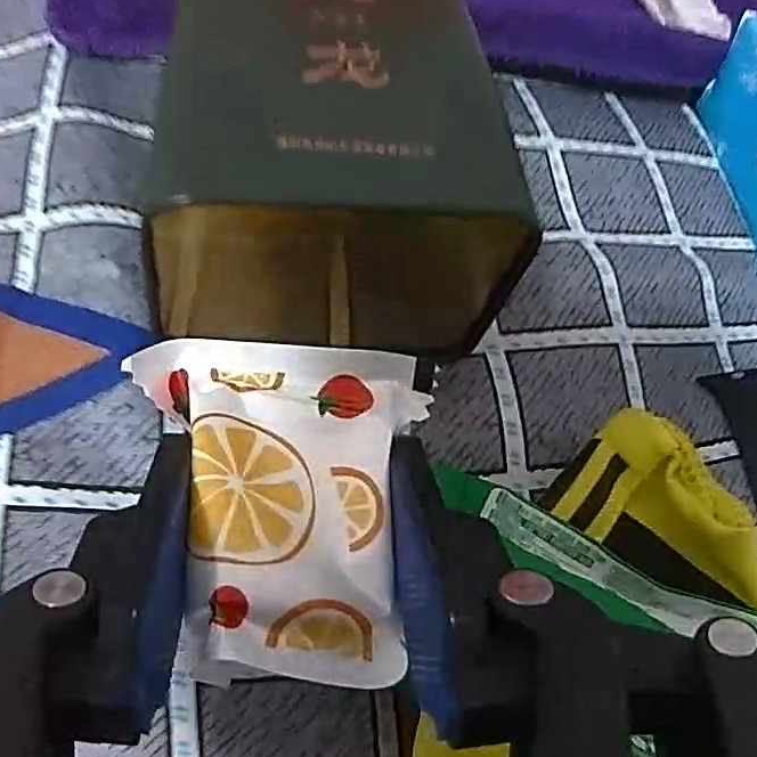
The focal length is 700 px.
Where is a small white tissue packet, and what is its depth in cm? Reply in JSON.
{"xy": [290, 550], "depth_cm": 10.4}
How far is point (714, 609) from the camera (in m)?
0.130
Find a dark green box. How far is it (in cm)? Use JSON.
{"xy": [334, 173], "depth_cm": 13.0}
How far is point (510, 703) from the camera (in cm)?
6.4
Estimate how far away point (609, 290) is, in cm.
20.0
